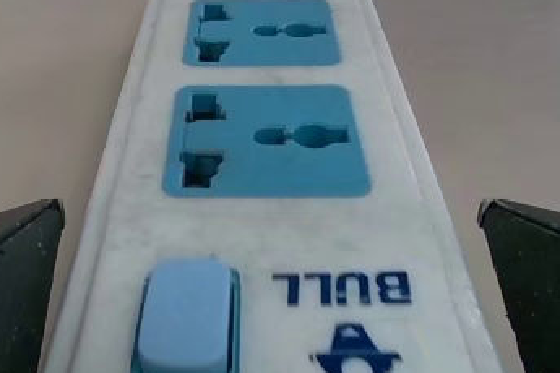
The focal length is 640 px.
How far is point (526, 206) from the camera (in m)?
0.095
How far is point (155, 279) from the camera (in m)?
0.080
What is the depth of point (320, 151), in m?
0.107
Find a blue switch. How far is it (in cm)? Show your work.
Position in the image: (185, 347)
Endpoints: (138, 325), (237, 325)
Span in the image = 237 - 138 = 99 px
True span ≈ 1.2 cm
Distance from the camera = focal length * true span / span in the image = 640 * 1.2 / 99 = 7.8 cm
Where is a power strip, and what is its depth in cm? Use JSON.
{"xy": [271, 372], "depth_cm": 7.3}
